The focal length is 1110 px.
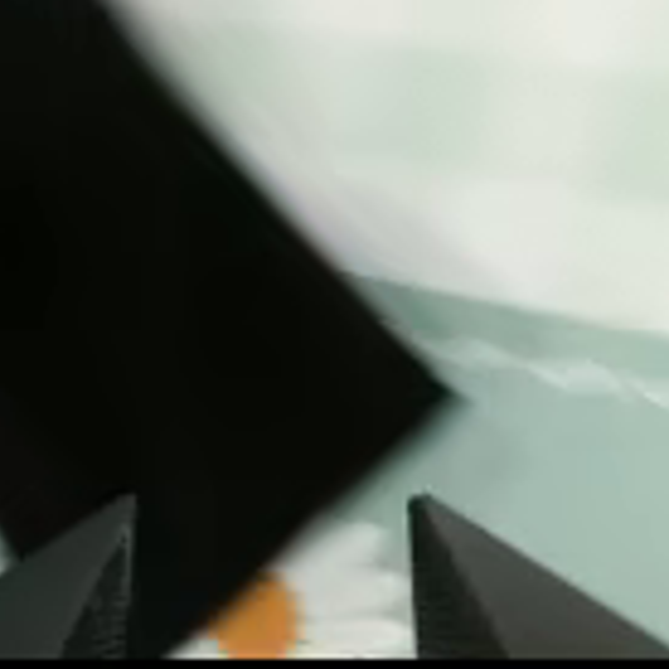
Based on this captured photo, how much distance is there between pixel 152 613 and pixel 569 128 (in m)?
0.239

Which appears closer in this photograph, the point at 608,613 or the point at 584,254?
the point at 608,613

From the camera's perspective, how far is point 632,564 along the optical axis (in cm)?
37.2

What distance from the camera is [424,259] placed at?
385mm

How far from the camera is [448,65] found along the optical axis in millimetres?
373

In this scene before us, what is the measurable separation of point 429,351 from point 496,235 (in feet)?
0.153

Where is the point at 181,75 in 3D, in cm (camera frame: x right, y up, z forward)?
(-5.7, 9.7, 41.2)

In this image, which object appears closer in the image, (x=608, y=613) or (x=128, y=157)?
(x=608, y=613)

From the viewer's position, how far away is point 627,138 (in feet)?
1.164

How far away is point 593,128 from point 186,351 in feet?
0.539

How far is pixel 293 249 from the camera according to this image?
40.1 centimetres

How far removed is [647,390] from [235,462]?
0.149m

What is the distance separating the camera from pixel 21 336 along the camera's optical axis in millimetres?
424

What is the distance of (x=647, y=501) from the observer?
368 millimetres

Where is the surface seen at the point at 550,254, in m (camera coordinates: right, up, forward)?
(0.070, 0.026, 0.369)

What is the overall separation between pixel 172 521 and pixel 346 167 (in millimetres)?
150

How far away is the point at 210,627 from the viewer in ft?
1.418

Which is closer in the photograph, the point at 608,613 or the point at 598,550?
the point at 608,613

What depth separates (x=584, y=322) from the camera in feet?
1.207

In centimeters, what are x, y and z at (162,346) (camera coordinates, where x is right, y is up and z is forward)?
(-6.5, -0.5, 41.3)

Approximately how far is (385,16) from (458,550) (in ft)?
0.829
